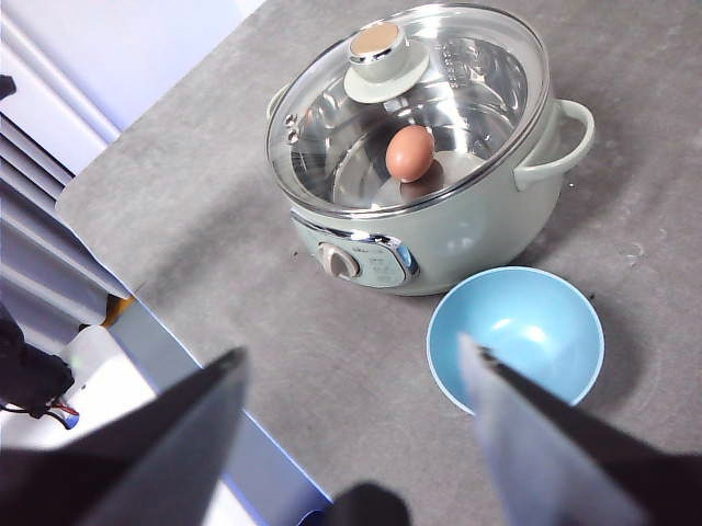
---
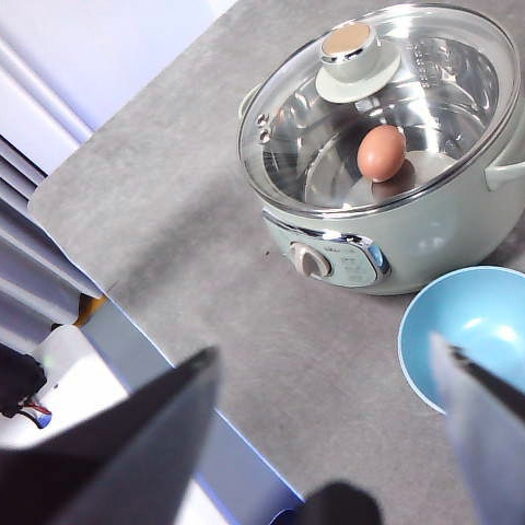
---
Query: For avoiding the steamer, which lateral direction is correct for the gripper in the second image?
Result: left
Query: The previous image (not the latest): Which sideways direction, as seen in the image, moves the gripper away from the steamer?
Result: left
